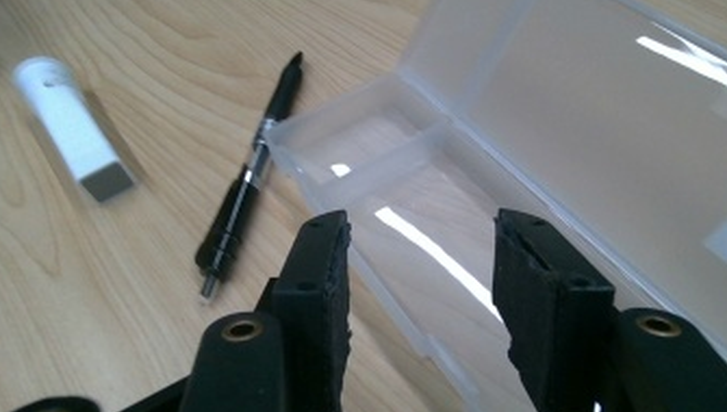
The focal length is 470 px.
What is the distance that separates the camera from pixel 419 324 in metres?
0.17

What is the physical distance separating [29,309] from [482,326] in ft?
0.58

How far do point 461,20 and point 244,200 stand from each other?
0.404 feet

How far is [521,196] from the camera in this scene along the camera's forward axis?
193 mm

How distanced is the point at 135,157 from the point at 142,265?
6.4 centimetres

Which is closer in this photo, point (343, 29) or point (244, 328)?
point (244, 328)

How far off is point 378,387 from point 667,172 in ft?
0.40

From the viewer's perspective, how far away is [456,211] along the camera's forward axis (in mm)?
201

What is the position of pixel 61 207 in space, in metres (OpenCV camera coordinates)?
(-0.136, 0.001, 0.219)

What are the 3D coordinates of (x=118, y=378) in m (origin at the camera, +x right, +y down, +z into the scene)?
(-0.087, 0.062, 0.170)

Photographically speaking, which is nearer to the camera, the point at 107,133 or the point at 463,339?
the point at 463,339

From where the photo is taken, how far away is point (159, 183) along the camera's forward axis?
223 mm

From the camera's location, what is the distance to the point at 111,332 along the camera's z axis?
18.1cm

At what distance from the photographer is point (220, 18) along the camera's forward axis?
11.83 inches

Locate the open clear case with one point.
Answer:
[619,172]

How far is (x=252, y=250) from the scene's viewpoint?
0.650ft

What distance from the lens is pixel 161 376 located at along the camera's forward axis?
6.68 inches

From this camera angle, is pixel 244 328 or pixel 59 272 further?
pixel 59 272
